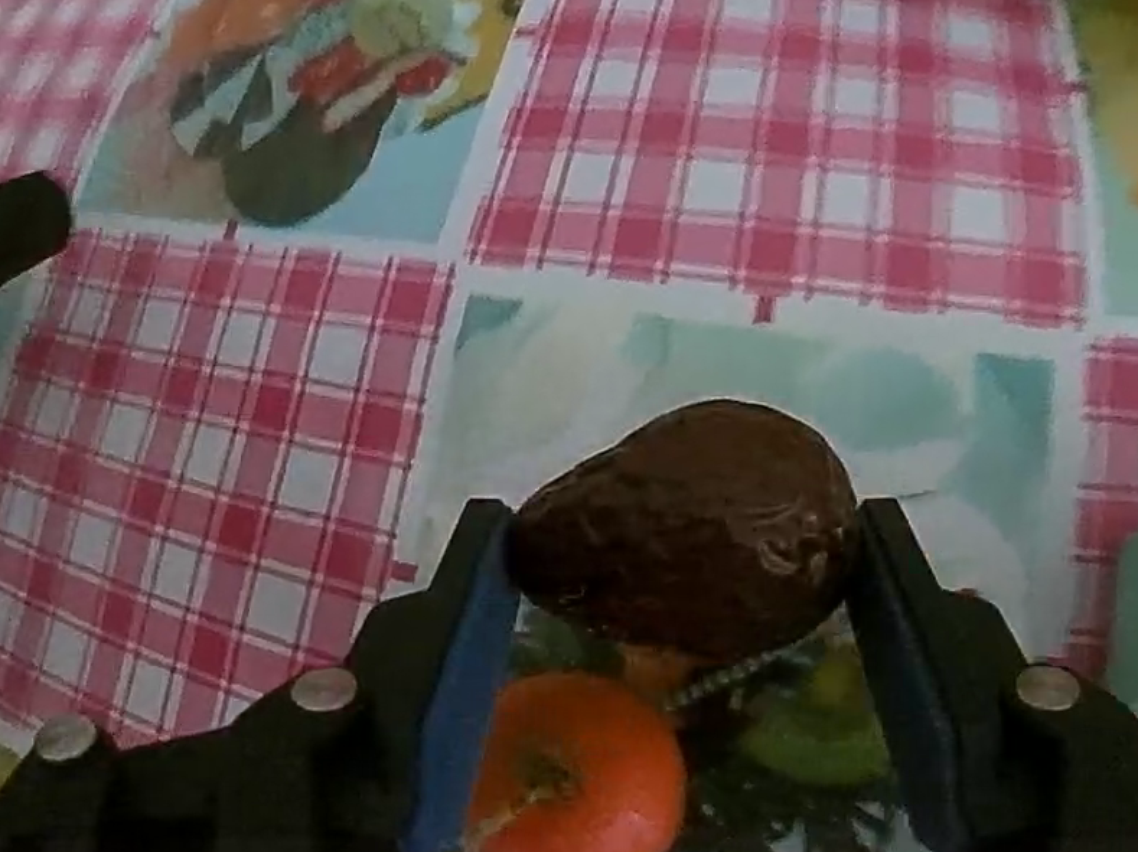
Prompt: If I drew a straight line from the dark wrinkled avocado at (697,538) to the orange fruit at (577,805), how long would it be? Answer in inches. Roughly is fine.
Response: Roughly 2 inches.

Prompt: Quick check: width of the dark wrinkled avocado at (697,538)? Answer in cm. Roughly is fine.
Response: Roughly 4 centimeters.

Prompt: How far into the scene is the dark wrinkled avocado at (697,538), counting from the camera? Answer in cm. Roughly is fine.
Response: Roughly 10 centimeters.

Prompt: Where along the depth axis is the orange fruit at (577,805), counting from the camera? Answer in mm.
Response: Roughly 108 millimeters.

